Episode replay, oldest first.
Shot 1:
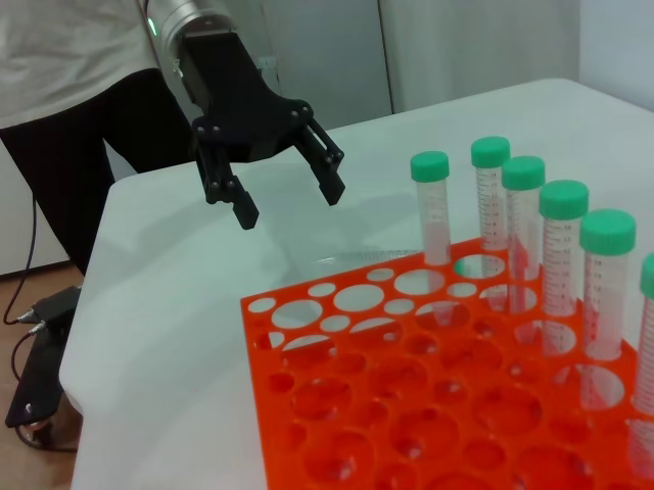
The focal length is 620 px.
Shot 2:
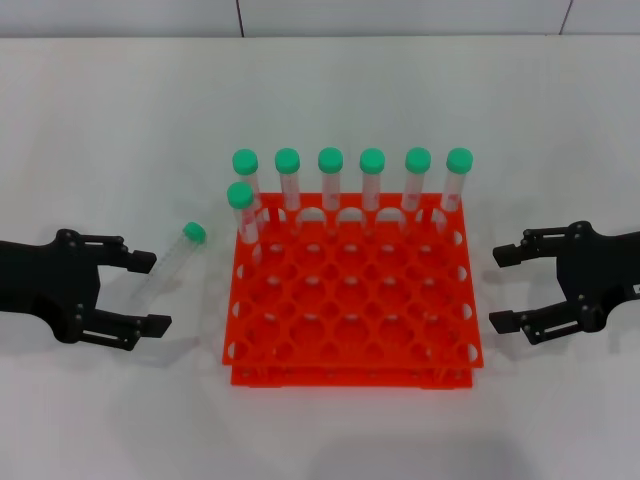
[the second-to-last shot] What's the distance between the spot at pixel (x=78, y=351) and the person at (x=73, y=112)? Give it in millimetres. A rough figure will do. 865
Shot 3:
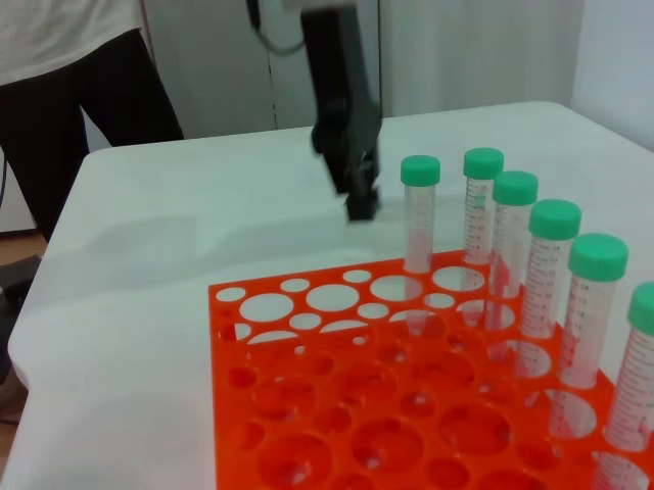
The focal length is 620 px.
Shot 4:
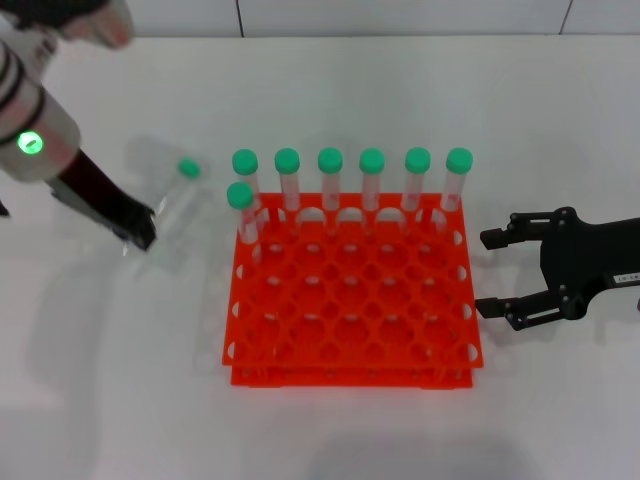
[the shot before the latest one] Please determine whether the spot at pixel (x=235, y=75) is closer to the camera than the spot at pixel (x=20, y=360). No
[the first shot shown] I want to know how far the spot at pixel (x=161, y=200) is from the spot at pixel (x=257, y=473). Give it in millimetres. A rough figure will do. 434
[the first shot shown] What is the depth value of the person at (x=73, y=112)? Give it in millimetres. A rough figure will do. 1196
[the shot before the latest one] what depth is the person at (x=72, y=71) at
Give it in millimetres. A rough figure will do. 1206
